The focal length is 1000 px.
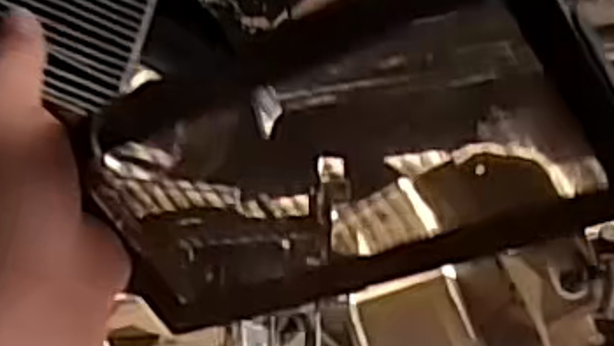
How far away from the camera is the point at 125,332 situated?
1695mm

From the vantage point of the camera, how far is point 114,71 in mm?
432

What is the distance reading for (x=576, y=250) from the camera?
1.624m

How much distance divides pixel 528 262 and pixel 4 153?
1.418 m

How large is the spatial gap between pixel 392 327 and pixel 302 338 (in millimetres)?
185

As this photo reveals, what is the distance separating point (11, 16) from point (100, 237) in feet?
0.329

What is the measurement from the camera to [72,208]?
36.9cm

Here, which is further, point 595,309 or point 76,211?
point 595,309

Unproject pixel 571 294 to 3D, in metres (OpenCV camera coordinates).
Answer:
(0.436, 0.200, 1.640)

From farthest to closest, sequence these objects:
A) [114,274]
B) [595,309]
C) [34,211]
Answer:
[595,309] > [114,274] > [34,211]

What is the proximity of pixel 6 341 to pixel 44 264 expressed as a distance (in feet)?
0.093

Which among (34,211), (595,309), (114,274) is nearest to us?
(34,211)

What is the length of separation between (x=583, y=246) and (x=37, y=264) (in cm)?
138.5

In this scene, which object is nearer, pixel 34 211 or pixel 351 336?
pixel 34 211

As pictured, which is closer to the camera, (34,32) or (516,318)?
(34,32)

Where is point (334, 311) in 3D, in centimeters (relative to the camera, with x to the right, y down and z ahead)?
(4.8, 24.1, 175.5)

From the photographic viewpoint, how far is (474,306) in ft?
5.625

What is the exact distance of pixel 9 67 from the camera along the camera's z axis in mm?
390

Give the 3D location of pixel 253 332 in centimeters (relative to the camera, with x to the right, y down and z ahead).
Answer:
(-8.1, 24.5, 156.0)

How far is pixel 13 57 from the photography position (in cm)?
39.6

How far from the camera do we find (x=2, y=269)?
0.346m

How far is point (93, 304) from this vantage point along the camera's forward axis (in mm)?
370

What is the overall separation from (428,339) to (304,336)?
0.742ft
